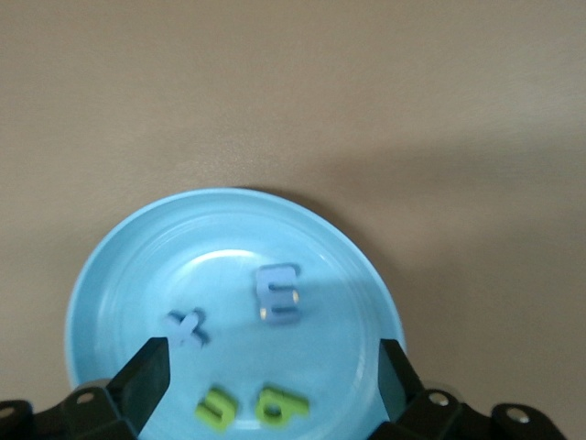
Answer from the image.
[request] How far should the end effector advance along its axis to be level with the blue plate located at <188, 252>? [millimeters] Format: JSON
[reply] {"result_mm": 59}
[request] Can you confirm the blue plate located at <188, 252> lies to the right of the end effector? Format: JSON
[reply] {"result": false}
